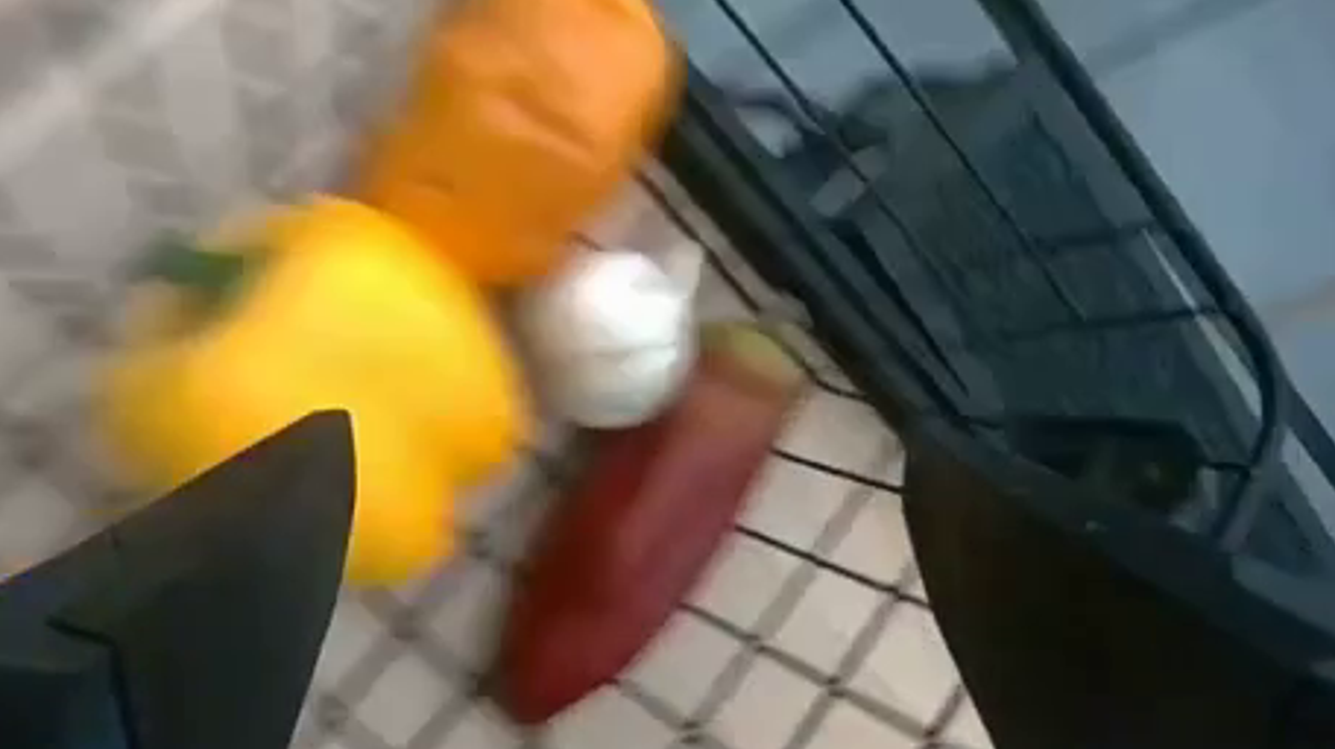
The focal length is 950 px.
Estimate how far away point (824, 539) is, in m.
0.304
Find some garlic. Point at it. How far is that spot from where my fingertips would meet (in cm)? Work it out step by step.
Where the fingertips would meet: at (648, 452), depth ≈ 10.9 cm
Garlic: at (607, 332), depth ≈ 22.6 cm
Forward = object depth − fingertip depth = 22.6 − 10.9 = 11.7 cm
Right of the fingertips ≈ 0.2 cm
Down from the fingertips ≈ -0.9 cm
Total distance = √(forward² + right² + down²) = √(11.7² + 0.2² + (-0.9)²) = 11.7 cm
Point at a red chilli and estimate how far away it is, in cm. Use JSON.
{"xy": [633, 536], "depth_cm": 24.3}
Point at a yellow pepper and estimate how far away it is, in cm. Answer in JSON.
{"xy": [314, 373], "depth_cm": 17.7}
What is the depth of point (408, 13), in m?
0.265
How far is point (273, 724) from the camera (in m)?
0.083
